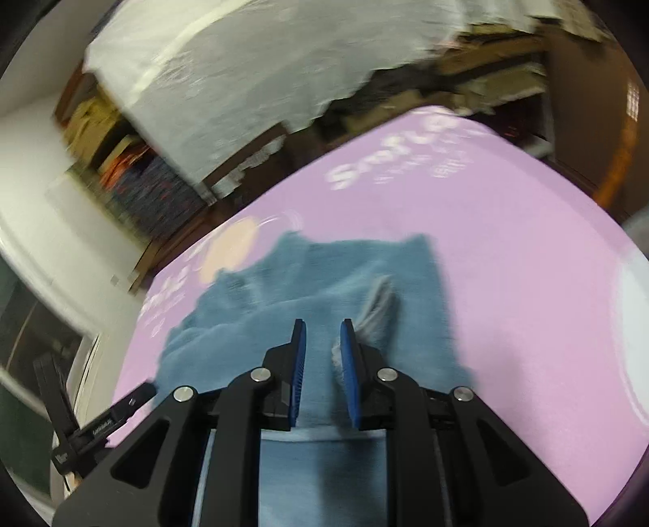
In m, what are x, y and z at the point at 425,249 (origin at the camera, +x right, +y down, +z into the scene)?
(0.082, -0.012, 0.184)

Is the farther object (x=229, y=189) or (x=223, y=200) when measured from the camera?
(x=229, y=189)

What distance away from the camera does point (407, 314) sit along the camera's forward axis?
0.17 meters

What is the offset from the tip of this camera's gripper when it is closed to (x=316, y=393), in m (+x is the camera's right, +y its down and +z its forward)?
(-0.005, 0.050, 0.023)

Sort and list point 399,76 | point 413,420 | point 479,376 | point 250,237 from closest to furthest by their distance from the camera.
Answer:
1. point 413,420
2. point 479,376
3. point 250,237
4. point 399,76

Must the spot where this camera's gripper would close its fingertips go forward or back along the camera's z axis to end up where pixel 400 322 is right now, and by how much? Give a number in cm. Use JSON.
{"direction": "forward", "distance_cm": 3.4}

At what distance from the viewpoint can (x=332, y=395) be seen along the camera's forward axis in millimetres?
146

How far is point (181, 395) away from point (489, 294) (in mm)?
194

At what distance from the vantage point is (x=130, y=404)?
161 millimetres

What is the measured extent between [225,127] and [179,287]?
2.232 ft

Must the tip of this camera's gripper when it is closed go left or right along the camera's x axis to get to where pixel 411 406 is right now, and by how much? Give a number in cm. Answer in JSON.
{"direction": "right", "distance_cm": 2.5}

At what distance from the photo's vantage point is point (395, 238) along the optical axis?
0.25m

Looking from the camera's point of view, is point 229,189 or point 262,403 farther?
point 229,189

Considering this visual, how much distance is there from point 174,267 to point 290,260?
1.487ft

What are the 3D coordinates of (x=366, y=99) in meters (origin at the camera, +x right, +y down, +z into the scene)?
(0.184, -0.672, 0.833)

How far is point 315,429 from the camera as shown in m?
0.14

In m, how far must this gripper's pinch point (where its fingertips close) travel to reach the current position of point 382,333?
0.05

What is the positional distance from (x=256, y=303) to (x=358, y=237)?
5.37 inches

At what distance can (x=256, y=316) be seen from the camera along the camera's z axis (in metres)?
0.22

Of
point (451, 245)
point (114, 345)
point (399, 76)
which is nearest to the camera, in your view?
point (451, 245)

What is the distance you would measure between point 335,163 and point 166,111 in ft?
2.74

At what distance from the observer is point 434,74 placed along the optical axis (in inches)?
28.21

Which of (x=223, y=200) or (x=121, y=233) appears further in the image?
(x=121, y=233)

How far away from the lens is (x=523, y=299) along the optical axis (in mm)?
134

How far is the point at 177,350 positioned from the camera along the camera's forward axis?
0.26 meters

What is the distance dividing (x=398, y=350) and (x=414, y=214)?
0.16 m

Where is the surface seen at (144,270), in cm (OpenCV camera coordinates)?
(-106.6, 3.0, 122.8)
